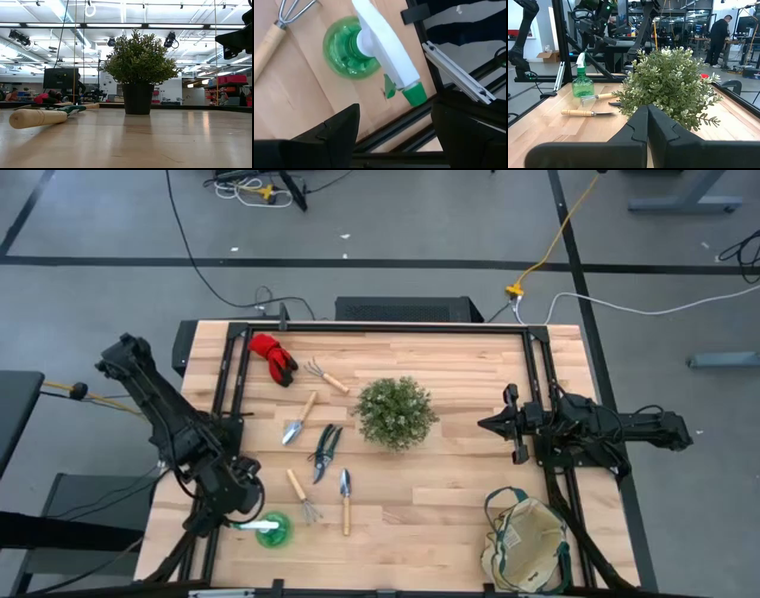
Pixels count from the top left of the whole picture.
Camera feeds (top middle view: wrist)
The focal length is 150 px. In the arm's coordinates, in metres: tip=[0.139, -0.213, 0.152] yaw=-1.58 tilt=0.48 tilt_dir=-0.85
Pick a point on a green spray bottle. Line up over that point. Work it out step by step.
Green spray bottle: at (349, 49)
Where the gripper would land: (355, 93)
Gap right in the picture ≈ -0.022 m
Gap up in the picture ≈ 0.058 m
Picture right, in the arm's axes = (cos(yaw), sin(yaw)) = (cos(-1.58), sin(-1.58)) = (-0.009, -1.000)
Picture up, in the arm's axes = (-sin(yaw), cos(yaw)) = (1.000, -0.009)
Move = gap right × picture right + gap up × picture up = -0.022 × (-0.009, -1.000) + 0.058 × (1.000, -0.009) = (0.058, 0.021) m
New position = tip + move = (0.139, -0.213) + (0.058, 0.021) = (0.197, -0.192) m
Distance to move = √(0.058² + 0.021²) = 0.062 m
Already lined up (within 0.02 m)? 0.062 ≥ 0.02, so no
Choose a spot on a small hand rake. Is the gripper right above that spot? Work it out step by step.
Small hand rake: at (267, 46)
Where the gripper would land: (355, 93)
Gap right in the picture ≈ -0.118 m
Gap up in the picture ≈ 0.066 m
Picture right, in the arm's axes = (cos(yaw), sin(yaw)) = (cos(-1.58), sin(-1.58)) = (-0.009, -1.000)
Picture up, in the arm's axes = (-sin(yaw), cos(yaw)) = (1.000, -0.009)
Move = gap right × picture right + gap up × picture up = -0.118 × (-0.009, -1.000) + 0.066 × (1.000, -0.009) = (0.067, 0.117) m
New position = tip + move = (0.139, -0.213) + (0.067, 0.117) = (0.206, -0.096) m
Distance to move = √(0.067² + 0.117²) = 0.135 m
Lined up (within 0.02 m)? 0.135 ≥ 0.02, so no
